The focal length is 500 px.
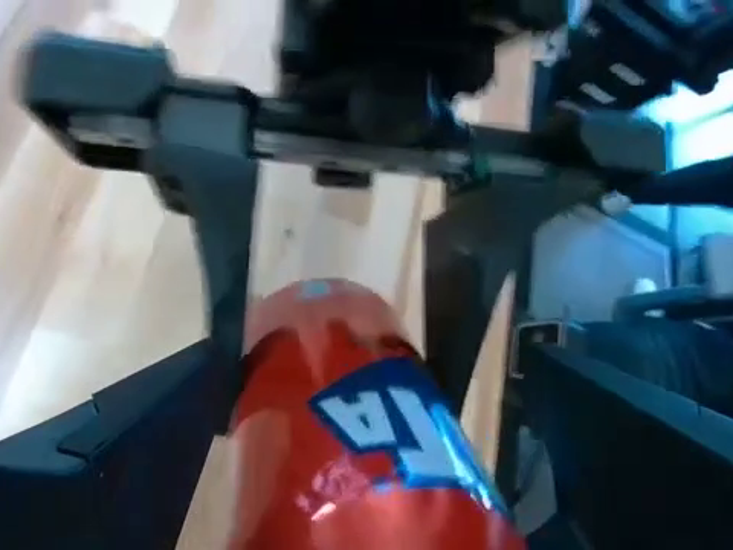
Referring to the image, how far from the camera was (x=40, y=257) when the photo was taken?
0.257m

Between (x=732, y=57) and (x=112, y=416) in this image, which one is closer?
(x=112, y=416)

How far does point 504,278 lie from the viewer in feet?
0.490

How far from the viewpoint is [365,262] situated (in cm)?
36.0

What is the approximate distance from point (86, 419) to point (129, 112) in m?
0.076

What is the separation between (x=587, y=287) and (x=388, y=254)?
1.477m

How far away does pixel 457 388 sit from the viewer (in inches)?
5.94

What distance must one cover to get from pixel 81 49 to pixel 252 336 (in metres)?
0.082

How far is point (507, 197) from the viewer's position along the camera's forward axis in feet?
0.467

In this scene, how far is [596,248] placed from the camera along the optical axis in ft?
5.712

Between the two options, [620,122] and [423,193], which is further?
[423,193]

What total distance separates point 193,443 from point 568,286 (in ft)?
5.521

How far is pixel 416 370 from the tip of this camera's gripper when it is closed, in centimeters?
1.7

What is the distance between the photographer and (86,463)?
0.184 feet

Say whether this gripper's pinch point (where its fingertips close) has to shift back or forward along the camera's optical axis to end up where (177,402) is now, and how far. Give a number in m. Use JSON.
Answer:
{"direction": "back", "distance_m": 0.029}

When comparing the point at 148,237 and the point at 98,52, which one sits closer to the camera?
the point at 98,52

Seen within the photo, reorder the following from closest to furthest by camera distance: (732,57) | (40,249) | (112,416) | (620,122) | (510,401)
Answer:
(112,416)
(620,122)
(40,249)
(510,401)
(732,57)

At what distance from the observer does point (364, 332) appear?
0.133 meters

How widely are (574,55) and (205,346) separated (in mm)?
655

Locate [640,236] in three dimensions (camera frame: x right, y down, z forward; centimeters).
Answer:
(100.0, -14.2, 188.8)

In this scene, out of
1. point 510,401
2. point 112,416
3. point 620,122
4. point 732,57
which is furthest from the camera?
point 732,57

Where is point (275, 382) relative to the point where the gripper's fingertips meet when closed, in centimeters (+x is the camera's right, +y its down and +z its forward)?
(-2.4, 0.6, 1.0)

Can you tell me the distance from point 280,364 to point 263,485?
0.112 feet

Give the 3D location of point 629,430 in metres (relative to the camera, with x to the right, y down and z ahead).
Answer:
(0.039, 0.023, 0.076)

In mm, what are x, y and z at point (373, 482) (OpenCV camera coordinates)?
(1, 36, 87)

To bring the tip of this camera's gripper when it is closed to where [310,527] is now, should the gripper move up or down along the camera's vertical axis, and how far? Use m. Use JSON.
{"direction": "down", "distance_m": 0.023}

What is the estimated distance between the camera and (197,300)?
295mm
